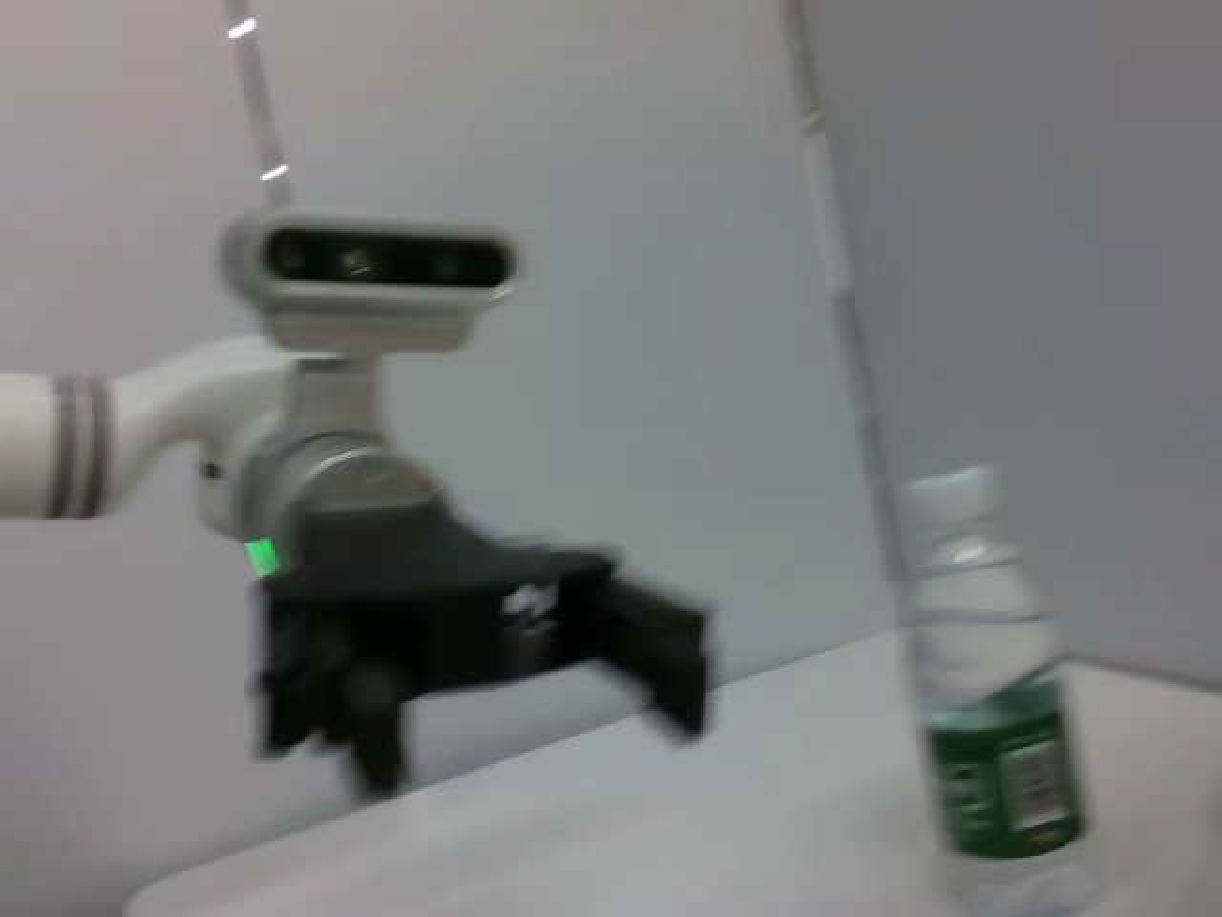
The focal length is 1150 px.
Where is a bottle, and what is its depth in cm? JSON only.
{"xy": [982, 639], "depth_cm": 45.5}
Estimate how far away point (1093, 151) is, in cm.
64.7
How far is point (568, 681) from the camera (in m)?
0.86
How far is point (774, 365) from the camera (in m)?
0.90
